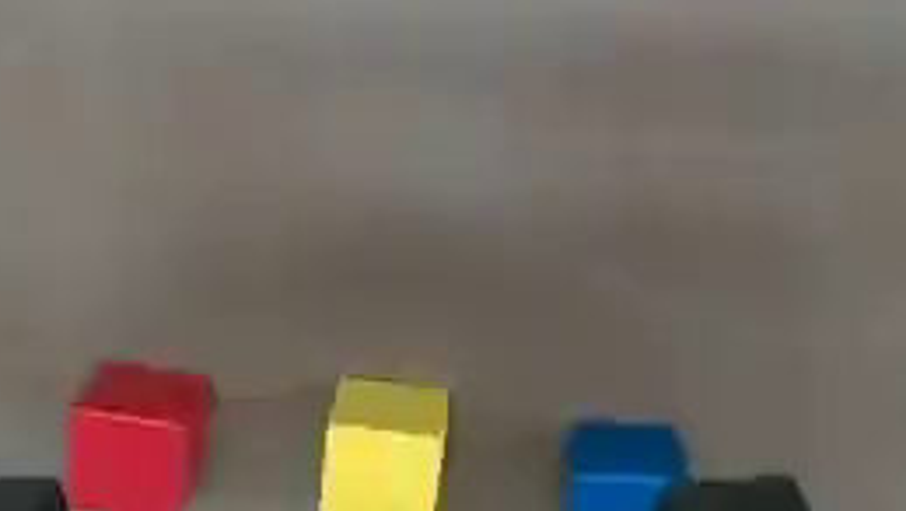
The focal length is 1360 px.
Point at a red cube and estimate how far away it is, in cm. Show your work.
Pixel: (141, 418)
Opposite edges: (72, 431), (203, 451)
Size in the image = √((203 - 72)² + (451 - 431)²) = 133 px
Actual size ≈ 5.5 cm
Distance from the camera = focal length · actual size / size in the image = 1360 · 5.5 / 133 = 56.2 cm
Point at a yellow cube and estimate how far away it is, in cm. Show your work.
Pixel: (390, 425)
Opposite edges: (327, 451), (442, 468)
Size in the image = √((442 - 327)² + (468 - 451)²) = 116 px
Actual size ≈ 4.8 cm
Distance from the camera = focal length · actual size / size in the image = 1360 · 4.8 / 116 = 56.3 cm
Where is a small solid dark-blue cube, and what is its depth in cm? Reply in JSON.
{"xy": [624, 467], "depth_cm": 57.0}
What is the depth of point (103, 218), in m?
0.599
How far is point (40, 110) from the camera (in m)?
0.590
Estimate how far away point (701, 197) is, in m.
0.588
